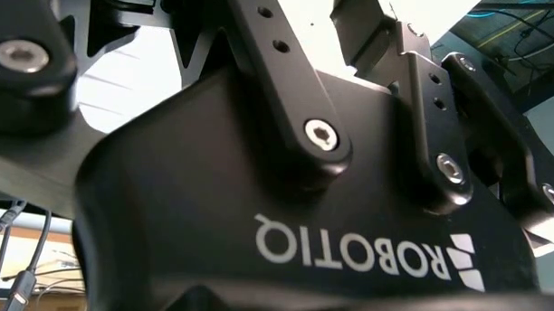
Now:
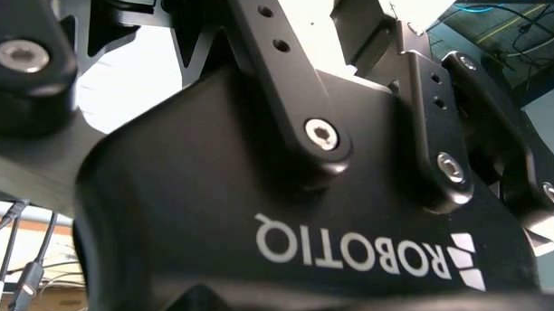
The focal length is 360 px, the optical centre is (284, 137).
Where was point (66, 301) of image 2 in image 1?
[63, 307]
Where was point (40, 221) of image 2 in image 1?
[33, 229]
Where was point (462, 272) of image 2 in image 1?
moved
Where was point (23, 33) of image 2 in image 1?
on the gripper
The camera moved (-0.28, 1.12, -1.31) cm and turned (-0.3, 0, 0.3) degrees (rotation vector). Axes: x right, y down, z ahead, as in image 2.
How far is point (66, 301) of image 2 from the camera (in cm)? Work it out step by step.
In image 1: (63, 307)
Lens distortion: small
Corrected for the turn = (63, 307) rotated by (0.3, 0, -0.3) degrees = (64, 306)
Shift in y = 306 − 301 = 5 px, too small to triangulate
Depth by eye ≈ 113.2 cm
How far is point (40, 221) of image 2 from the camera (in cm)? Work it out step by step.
In image 1: (33, 229)
Lens distortion: small
Corrected for the turn = (33, 229) rotated by (0.3, 0, -0.3) degrees = (34, 228)
Shift in y = 228 − 221 = 7 px, too small to triangulate
Depth by eye ≈ 75.5 cm
